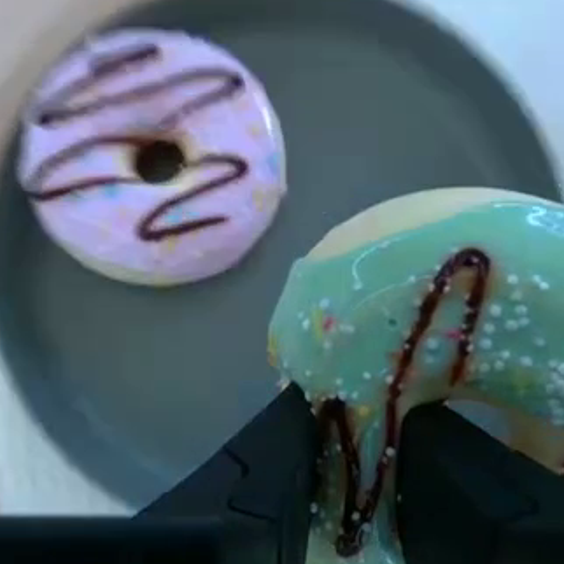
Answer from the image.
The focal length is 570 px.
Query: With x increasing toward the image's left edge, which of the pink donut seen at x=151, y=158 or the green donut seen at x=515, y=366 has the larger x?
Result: The pink donut.
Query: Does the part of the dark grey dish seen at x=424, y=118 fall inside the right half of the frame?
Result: Yes.
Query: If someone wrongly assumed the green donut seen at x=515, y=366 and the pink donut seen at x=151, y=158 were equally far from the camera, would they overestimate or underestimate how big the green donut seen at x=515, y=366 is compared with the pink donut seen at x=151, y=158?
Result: Overestimate.
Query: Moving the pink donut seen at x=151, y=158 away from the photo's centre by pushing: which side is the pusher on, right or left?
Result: Right.
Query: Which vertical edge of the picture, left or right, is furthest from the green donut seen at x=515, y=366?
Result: Left.
